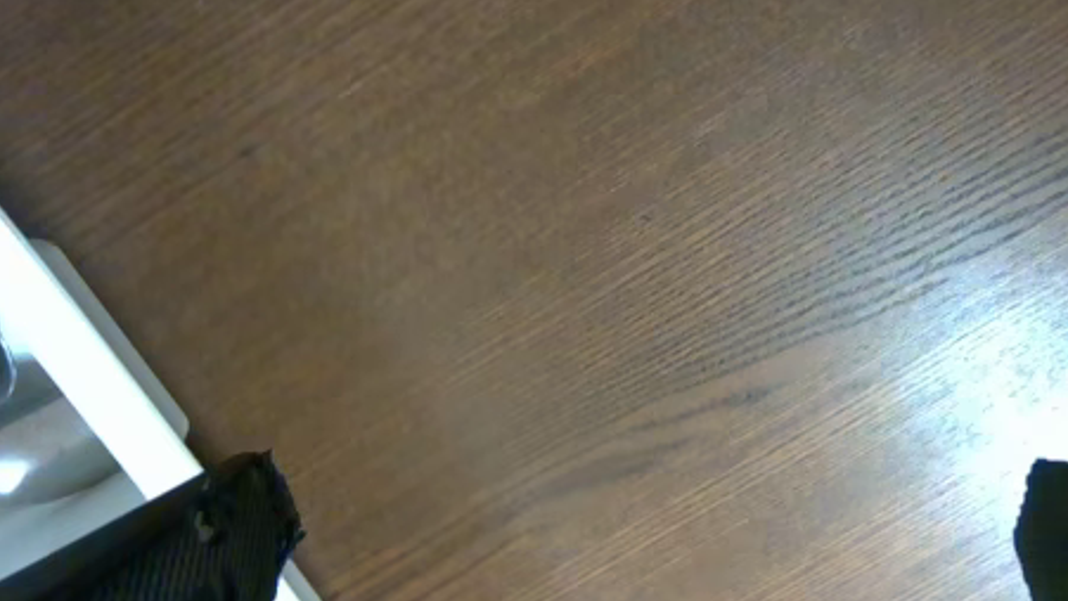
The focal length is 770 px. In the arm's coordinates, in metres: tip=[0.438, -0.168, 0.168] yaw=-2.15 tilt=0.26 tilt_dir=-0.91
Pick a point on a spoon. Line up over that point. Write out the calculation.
Spoon: pixel (24, 455)
Spot straight below the gripper: (605, 226)
Gap right in the picture ≈ -0.190 m
Gap up in the picture ≈ -0.072 m
Picture right, in the arm's axes = (cos(yaw), sin(yaw)) = (cos(-2.15), sin(-2.15)) = (-0.547, -0.837)
Picture up, in the arm's axes = (-sin(yaw), cos(yaw)) = (0.837, -0.547)
Move = gap right · picture right + gap up · picture up = -0.190 · (-0.547, -0.837) + (-0.072) · (0.837, -0.547) = (0.044, 0.198) m
Goal = tip + move = (0.438, -0.168) + (0.044, 0.198) = (0.482, 0.030) m
Distance to move = √(0.044² + 0.198²) = 0.203 m
Already lined up (within 0.02 m)? 0.203 ≥ 0.02, so no
